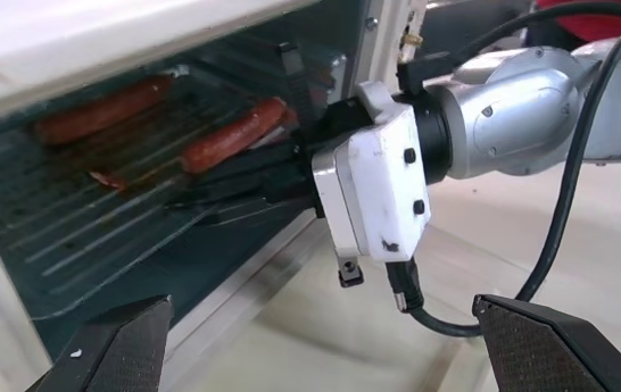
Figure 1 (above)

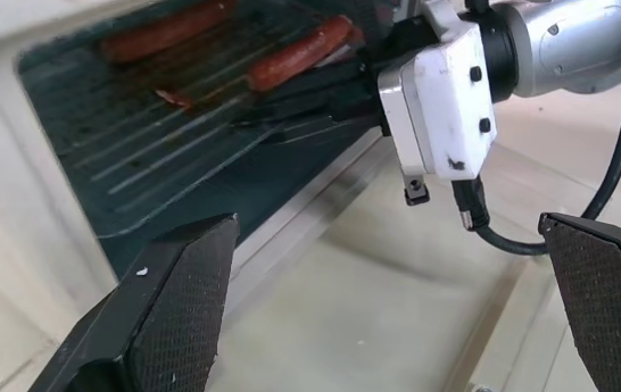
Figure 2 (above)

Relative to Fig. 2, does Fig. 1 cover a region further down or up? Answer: Up.
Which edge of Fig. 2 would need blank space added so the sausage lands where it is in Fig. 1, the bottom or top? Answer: Top.
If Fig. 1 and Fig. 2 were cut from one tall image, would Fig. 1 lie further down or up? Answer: Up.
